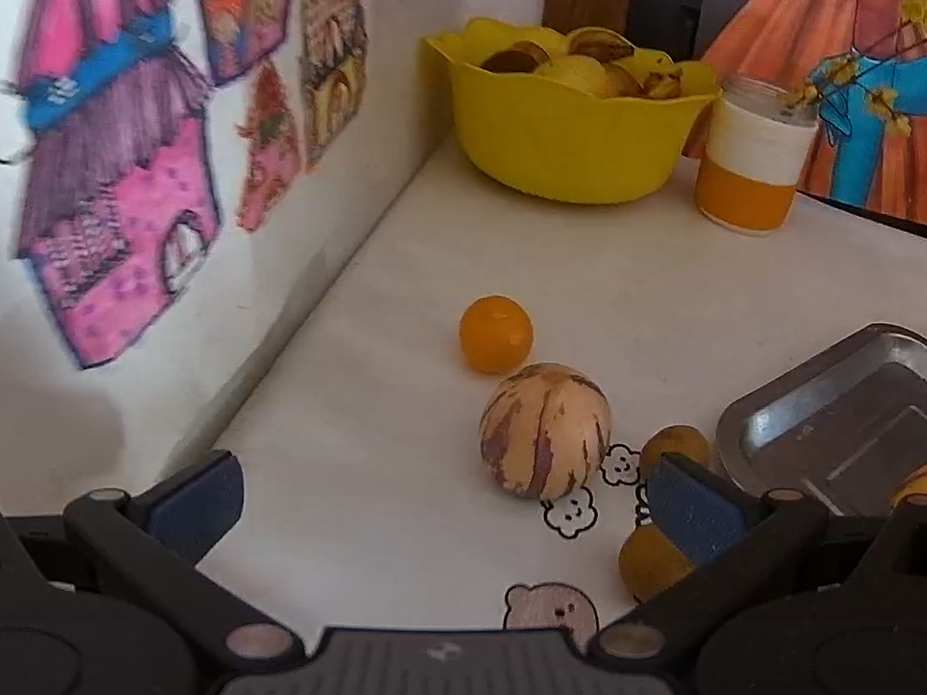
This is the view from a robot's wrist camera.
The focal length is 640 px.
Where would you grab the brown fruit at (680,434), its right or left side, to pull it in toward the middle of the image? left
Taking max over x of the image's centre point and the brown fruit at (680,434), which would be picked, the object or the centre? the object
